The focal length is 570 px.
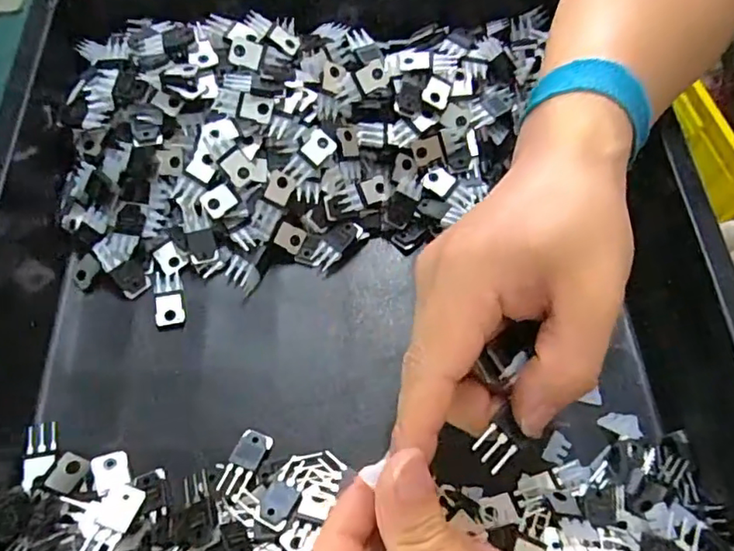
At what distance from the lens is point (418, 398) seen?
0.198 meters

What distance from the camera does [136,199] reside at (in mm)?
336

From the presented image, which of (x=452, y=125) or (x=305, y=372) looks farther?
(x=452, y=125)

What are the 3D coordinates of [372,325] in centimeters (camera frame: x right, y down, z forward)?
(0.3, 2.9, 32.7)

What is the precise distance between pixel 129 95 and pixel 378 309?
18.8 centimetres

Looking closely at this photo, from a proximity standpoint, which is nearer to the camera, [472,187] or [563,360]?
[563,360]

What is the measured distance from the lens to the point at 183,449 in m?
0.296

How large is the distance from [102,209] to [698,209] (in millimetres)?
330

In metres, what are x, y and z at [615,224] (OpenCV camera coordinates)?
(0.094, -0.019, 0.216)

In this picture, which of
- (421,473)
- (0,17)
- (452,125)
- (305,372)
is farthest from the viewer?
(0,17)

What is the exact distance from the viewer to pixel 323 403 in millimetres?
308

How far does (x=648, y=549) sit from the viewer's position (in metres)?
0.256

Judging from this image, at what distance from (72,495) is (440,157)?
269 millimetres

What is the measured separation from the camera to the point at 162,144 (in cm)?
33.5

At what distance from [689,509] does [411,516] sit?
0.172 m

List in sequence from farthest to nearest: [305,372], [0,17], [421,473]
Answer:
[0,17] > [305,372] > [421,473]

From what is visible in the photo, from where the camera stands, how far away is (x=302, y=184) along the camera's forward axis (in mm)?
340

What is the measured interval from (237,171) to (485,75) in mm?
168

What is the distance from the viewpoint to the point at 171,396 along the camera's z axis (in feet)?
1.017

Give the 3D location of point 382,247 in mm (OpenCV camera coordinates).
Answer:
(10, -18, 358)

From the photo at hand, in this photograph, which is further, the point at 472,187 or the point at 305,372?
the point at 472,187

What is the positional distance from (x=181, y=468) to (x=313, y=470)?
0.220 feet

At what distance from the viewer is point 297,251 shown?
1.133ft
